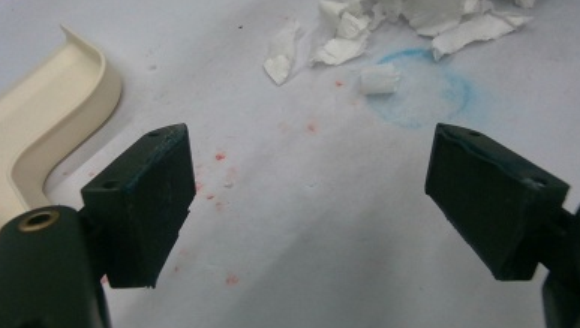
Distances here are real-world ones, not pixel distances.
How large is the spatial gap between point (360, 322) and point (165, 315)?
0.237ft

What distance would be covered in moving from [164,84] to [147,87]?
0.011 meters

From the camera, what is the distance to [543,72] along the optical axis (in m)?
0.141

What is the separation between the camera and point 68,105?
199mm

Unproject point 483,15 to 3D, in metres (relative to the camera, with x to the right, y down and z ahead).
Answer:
(0.099, -0.076, 0.164)

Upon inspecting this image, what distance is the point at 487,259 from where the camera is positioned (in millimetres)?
79

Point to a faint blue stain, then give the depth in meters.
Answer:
[417, 90], 0.151 meters

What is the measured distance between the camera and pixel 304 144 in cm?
14.9

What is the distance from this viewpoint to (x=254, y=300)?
11.9 centimetres

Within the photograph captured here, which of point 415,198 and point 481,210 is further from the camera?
point 415,198

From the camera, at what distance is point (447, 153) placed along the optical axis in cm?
9.0

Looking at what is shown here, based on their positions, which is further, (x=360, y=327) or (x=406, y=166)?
(x=406, y=166)

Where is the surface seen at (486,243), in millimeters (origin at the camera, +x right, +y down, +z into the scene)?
(48, 20, 79)

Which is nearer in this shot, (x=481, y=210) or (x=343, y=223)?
(x=481, y=210)

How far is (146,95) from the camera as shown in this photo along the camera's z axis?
19.2cm

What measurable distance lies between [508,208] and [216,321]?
100 mm

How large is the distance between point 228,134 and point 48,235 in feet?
0.343

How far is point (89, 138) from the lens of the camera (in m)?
0.183
